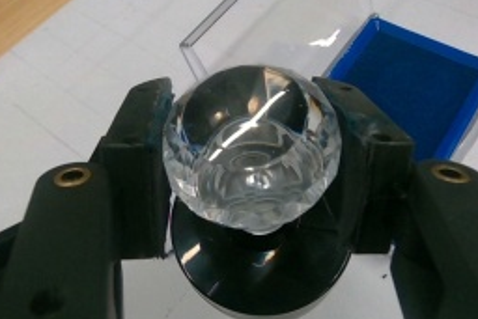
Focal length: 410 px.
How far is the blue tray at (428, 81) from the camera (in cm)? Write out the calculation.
Physical size ~ 8.3 cm
Opposite edges: (349, 47), (472, 121)
Size in pixels = sqrt((472 - 349)**2 + (121 - 47)**2) = 144 px
Distance from the camera = focal length * physical size / size in pixels = 410 * 8.3 / 144 = 23.6 cm
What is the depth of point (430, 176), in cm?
7.7
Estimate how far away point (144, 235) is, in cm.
8.8
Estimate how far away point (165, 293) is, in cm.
21.1
